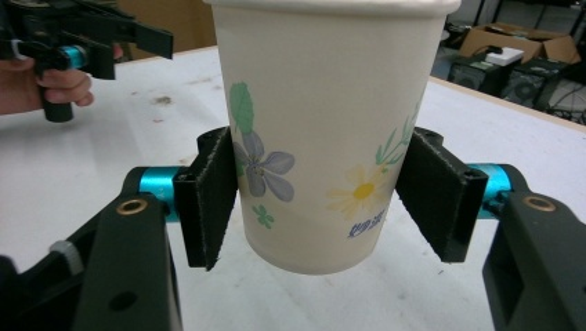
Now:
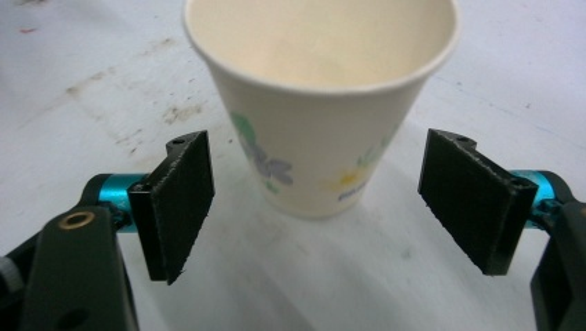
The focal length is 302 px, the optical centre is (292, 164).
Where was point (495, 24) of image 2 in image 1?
[486, 148]
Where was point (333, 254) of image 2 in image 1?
[349, 288]
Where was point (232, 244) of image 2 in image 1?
[280, 272]
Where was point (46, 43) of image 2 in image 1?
[165, 129]
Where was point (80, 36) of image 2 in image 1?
[188, 127]
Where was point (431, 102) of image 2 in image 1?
hidden
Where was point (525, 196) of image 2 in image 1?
on the gripper
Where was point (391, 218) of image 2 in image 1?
[393, 271]
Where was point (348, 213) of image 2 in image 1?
[362, 263]
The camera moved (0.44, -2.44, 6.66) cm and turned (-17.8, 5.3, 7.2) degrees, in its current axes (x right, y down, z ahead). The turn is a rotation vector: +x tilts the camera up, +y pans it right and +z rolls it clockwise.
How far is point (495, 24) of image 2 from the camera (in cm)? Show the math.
Same point in image 1: (486, 148)
Lens distortion: small
Without the rotation = (486, 148) rotated by (17.8, -5.3, -7.2) degrees = (452, 29)
Disparity in x = 452 − 495 = -43 px
Pixels from centre = 452 − 292 = 160 px
Depth = (focal length × move right − pixels from centre × move ahead) / disparity = (302 × 0.44 − 160 × 6.66) / (-43) = (132.88 − 1065.6) / (-43) = -932.72 / (-43) = 21.7 cm
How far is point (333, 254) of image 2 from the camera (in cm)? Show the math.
Same point in image 1: (349, 288)
Lens distortion: small
Without the rotation = (349, 288) rotated by (17.8, -5.3, -7.2) degrees = (326, 182)
Disparity in y = 182 − 254 = -72 px
Pixels from centre = 182 − 164 = 18 px
Depth = (focal length × move down − pixels from centre × move ahead) / disparity = (302 × (-2.44) − 18 × 6.66) / (-72) = (-736.88 − 119.88) / (-72) = -856.76 / (-72) = 11.9 cm
